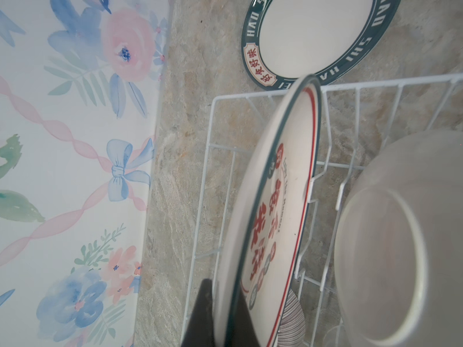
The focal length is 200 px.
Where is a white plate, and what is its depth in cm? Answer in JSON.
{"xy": [301, 36], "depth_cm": 28.3}
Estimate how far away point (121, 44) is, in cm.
43.7
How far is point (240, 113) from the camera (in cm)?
35.5
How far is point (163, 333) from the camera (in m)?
0.481
